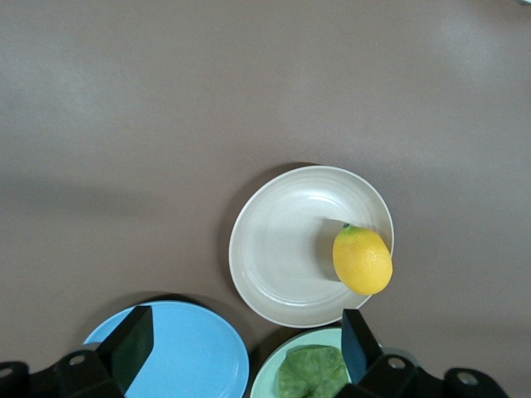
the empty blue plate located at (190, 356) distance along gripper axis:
8 in
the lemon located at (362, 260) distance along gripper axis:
7 in
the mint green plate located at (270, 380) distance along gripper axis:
9 in
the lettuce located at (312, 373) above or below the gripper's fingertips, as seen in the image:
below
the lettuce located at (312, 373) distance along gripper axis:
9 in
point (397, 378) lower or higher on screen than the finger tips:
lower
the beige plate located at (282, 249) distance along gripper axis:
9 in
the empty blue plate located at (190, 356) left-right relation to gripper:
left
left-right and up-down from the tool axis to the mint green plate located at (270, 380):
right 1 in and down 7 in
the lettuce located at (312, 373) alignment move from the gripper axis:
right 3 in and down 7 in
